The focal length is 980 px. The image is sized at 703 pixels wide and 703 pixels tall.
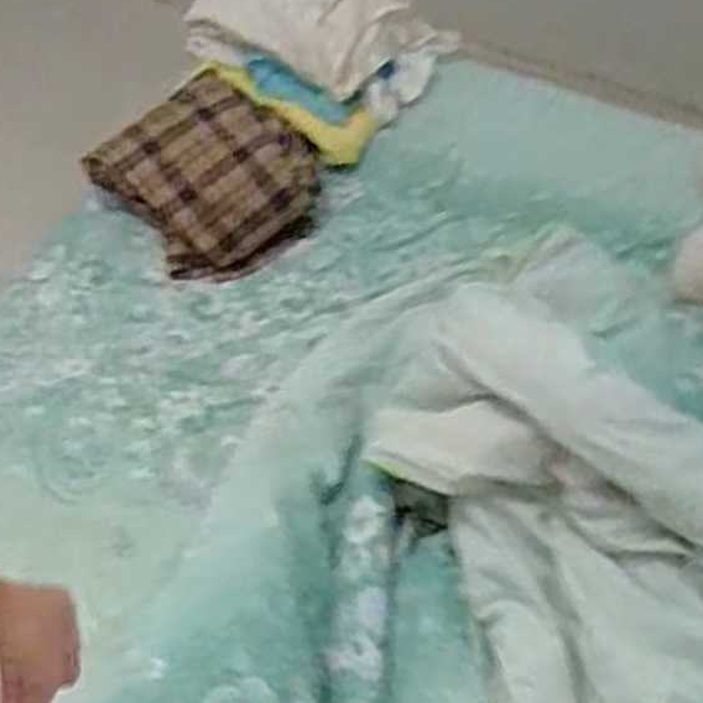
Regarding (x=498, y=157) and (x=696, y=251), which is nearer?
(x=696, y=251)

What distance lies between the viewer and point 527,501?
85.4 cm

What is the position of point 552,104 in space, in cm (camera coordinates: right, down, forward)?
(29.2, -35.9, 140.9)

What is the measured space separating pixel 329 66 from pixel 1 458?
0.66 metres

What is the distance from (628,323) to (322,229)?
1.288 ft

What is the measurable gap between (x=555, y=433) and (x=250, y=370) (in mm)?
400

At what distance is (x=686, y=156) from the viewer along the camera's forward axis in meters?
1.35

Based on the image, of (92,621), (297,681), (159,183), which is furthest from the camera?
(159,183)

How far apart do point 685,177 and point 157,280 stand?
28.54 inches

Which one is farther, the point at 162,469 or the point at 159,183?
the point at 159,183

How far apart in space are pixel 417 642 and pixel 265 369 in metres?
0.39

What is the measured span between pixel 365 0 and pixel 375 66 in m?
0.09

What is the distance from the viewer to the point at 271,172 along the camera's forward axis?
3.875ft

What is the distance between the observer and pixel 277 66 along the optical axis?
1291mm

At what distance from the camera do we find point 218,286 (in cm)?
118.0

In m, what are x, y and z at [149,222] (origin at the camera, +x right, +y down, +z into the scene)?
(-0.249, -0.160, 1.194)

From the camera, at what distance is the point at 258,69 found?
128.8cm

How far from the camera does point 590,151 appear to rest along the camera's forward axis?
4.432 ft

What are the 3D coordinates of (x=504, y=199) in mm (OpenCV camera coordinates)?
(205, -204, 1308)

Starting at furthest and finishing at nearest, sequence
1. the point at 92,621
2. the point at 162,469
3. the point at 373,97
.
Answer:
the point at 373,97, the point at 162,469, the point at 92,621

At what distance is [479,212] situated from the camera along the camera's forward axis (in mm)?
1292

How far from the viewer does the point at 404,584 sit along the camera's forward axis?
889 mm

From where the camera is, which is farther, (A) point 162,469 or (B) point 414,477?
(A) point 162,469
